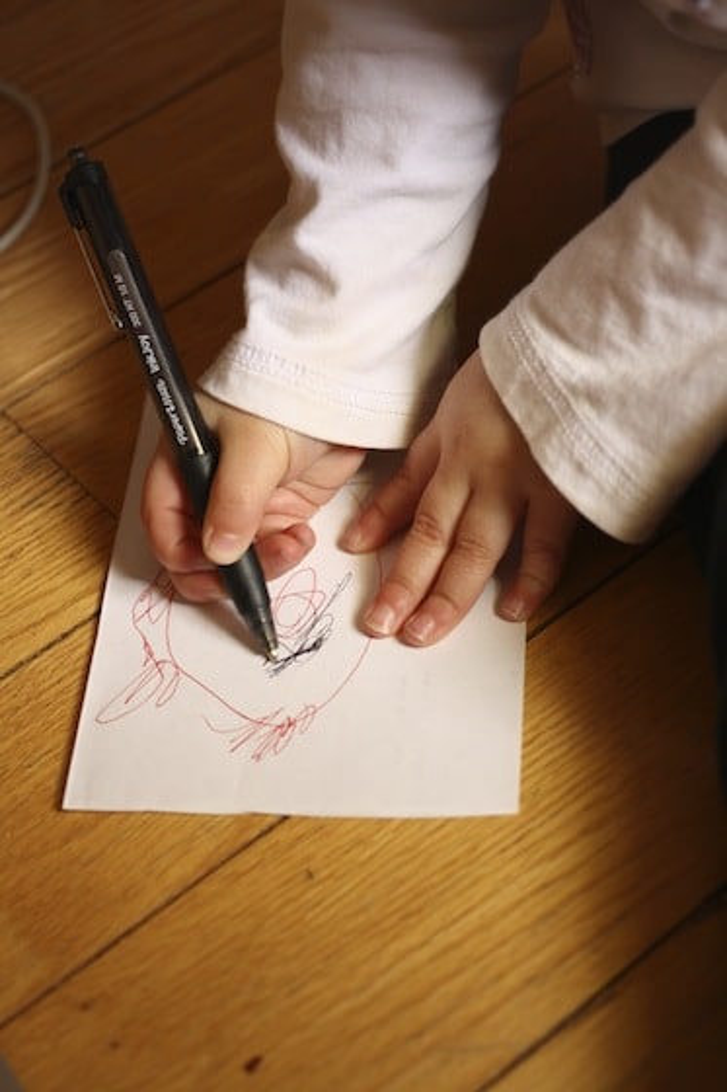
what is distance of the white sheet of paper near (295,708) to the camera Depth: 494 mm.
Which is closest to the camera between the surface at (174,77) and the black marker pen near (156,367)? The black marker pen near (156,367) is nearer the lens.
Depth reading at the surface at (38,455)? 557 mm, roughly.
